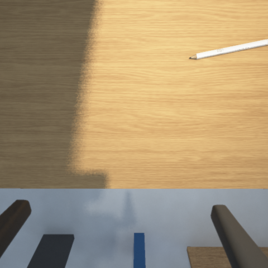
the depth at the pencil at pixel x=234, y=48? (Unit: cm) 34.0 cm
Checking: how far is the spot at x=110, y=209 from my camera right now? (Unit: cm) 158.4 cm
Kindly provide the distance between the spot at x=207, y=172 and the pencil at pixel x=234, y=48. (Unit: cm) 27.1 cm
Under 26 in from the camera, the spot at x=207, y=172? yes
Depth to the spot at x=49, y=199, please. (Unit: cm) 154.9 cm
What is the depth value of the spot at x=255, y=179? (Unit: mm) 466 mm
